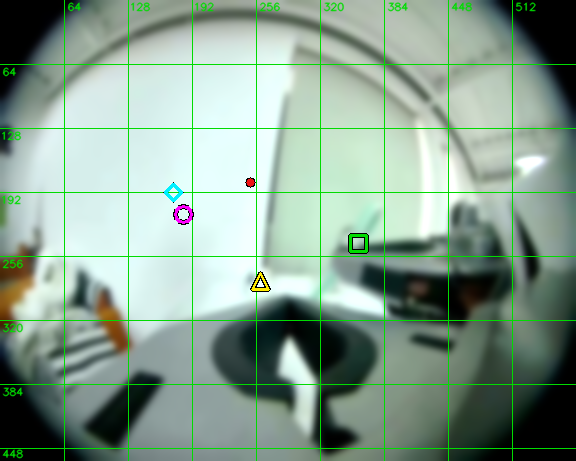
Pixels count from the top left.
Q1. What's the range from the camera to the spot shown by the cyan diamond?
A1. 40.1 centimetres.

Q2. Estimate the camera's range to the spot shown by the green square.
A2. 12.3 centimetres.

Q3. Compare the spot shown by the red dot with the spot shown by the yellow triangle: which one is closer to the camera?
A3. The spot shown by the yellow triangle.

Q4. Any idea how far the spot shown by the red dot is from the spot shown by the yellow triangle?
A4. 33.6 centimetres.

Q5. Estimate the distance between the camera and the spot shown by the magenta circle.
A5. 41.5 centimetres.

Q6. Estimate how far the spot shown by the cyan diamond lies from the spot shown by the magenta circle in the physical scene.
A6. 9.6 centimetres.

